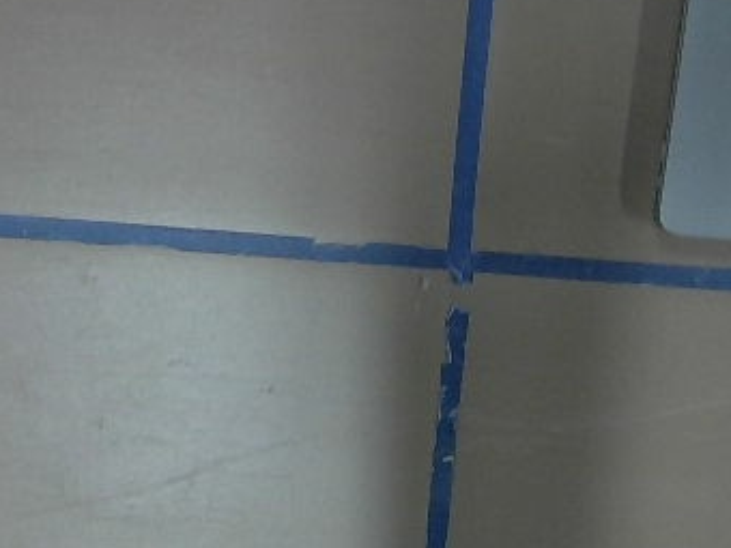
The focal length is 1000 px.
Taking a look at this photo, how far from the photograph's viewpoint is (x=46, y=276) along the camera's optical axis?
43.1 centimetres

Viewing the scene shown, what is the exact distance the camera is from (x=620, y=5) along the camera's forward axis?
409 mm

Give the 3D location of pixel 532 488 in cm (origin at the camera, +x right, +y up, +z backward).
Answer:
(7.6, -9.8, -44.9)

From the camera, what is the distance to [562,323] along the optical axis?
43.4 cm

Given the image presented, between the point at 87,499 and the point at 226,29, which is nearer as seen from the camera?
the point at 226,29

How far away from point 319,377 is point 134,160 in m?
0.122

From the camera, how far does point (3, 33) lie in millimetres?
412

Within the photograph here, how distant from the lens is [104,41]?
0.413 m

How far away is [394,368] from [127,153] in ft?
0.480

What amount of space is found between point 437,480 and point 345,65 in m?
0.187

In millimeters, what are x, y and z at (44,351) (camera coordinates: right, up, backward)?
(-139, -34, -438)

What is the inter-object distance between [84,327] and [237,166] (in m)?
0.097

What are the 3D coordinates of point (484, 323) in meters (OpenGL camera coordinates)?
(0.052, -0.022, -0.435)

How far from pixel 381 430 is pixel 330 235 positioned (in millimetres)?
91

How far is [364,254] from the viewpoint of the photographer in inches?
16.91

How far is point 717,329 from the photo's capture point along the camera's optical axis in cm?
43.5

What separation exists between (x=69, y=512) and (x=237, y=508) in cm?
7.5

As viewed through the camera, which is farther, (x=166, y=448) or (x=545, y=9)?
(x=166, y=448)

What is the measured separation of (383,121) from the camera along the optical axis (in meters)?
0.419

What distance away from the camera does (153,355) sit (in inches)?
17.23
